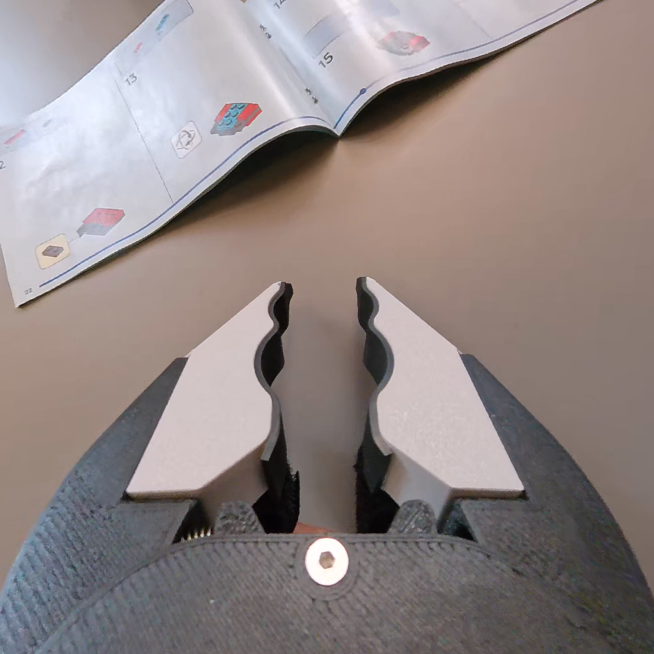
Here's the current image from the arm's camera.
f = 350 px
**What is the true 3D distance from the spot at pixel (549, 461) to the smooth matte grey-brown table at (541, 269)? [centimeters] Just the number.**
10.9

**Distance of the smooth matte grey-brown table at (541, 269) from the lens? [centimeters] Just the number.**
15.1

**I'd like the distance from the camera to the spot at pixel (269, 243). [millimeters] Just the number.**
172

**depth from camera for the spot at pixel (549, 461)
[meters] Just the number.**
0.068

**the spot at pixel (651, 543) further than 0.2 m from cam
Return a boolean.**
False

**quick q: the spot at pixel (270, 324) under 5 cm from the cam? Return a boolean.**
False

